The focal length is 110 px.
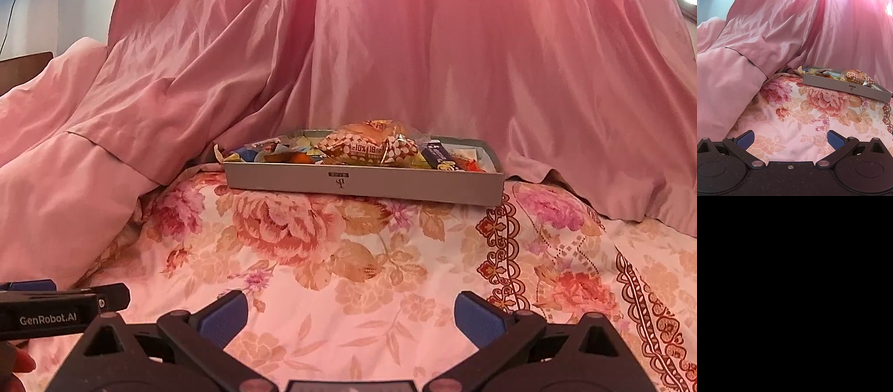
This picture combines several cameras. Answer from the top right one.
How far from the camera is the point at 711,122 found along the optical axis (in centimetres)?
15.2

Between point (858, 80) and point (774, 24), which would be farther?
point (774, 24)

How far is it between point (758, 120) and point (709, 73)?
0.573 ft

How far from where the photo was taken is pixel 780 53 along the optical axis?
1.341ft

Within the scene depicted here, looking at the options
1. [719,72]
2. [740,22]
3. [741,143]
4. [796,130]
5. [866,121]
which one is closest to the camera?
[741,143]

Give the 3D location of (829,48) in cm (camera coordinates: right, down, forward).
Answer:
(17.6, -25.2, 51.4)

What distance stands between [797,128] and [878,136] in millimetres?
255

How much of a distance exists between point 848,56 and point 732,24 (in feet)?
2.278

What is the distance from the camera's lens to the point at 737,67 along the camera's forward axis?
24.9 cm

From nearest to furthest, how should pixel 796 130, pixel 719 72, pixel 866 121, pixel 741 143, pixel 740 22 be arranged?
pixel 741 143 → pixel 719 72 → pixel 796 130 → pixel 866 121 → pixel 740 22

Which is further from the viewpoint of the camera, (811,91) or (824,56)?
(824,56)

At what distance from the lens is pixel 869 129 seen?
11.30 inches

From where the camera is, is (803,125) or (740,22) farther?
(740,22)

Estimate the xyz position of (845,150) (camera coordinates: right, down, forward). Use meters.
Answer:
(0.038, 0.038, 0.071)

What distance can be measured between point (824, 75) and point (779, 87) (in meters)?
0.158

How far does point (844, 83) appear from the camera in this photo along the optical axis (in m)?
0.337

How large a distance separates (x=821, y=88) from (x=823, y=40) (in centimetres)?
29.9

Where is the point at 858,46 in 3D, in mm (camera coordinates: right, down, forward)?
(358, -294, 517)

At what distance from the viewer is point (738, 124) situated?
0.831 feet

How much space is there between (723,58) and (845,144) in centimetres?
29.5

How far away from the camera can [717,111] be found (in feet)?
0.564

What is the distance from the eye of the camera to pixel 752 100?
0.356m

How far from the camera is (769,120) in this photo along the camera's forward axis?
0.295m
